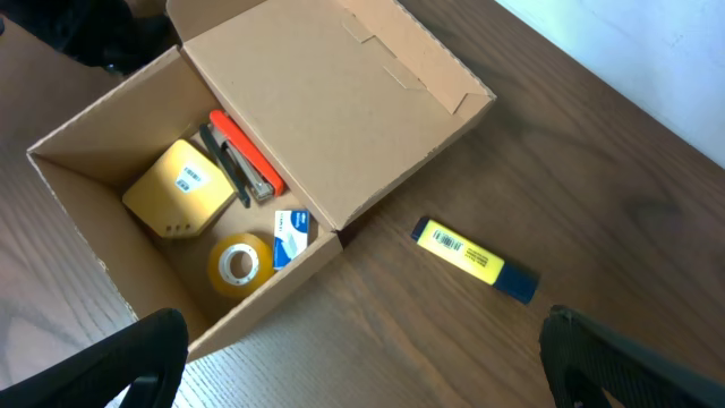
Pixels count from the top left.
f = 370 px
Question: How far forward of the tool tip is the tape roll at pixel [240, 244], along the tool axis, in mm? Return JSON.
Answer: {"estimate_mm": 206}

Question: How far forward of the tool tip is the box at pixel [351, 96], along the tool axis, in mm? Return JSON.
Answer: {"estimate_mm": 215}

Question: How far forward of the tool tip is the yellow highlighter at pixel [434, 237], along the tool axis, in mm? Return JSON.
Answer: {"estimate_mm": 214}

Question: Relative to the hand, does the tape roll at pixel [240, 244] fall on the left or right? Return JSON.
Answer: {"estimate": "left"}

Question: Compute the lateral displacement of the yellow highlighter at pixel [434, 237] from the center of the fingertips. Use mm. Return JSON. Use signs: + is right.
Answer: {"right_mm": 66}

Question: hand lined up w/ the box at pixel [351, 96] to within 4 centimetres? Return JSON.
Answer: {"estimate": true}

